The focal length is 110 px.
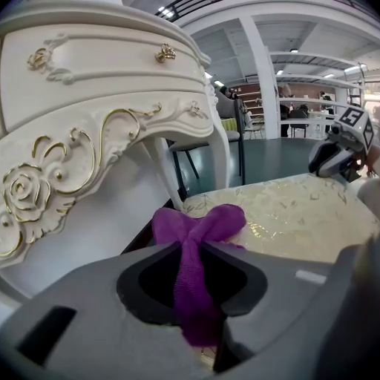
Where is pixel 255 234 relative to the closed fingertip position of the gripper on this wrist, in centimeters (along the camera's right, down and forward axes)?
(6.9, 0.2, 0.4)

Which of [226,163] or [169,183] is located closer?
[226,163]

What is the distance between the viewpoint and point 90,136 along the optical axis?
0.246 ft

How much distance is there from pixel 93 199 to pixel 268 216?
1.935ft

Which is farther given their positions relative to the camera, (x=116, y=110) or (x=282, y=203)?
(x=282, y=203)

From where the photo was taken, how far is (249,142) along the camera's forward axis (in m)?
1.80

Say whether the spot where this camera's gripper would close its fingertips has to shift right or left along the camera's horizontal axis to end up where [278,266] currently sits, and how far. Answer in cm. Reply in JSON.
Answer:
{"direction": "right", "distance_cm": 4.1}

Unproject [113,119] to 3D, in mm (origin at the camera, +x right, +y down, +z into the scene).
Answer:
(-78, -72, 89)

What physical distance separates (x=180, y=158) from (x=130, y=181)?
1.663ft

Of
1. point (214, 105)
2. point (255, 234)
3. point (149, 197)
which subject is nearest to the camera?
point (255, 234)

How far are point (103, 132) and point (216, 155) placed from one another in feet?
1.29

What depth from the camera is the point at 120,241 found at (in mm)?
510

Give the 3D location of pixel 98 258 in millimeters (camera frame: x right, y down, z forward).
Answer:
(-444, 337, 404)

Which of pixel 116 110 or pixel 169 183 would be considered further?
pixel 169 183

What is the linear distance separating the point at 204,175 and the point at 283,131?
2078mm

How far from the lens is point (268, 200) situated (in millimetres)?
150

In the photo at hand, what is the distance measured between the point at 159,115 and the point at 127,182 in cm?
49.6

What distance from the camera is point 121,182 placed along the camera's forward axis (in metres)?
0.51

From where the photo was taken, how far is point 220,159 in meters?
0.42

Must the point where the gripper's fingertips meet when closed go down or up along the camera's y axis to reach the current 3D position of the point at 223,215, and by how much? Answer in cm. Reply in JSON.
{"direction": "up", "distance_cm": 2.1}

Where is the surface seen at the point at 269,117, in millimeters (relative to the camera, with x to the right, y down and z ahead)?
(1410, -1271, 1517)

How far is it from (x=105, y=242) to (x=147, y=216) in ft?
0.91

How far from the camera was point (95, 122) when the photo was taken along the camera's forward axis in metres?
0.07

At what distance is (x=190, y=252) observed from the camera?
9.8 cm

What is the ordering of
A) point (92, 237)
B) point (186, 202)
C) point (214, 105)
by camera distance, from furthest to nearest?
point (92, 237) > point (214, 105) > point (186, 202)

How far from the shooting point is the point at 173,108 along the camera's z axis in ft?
0.48

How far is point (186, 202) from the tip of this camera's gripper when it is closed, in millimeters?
105
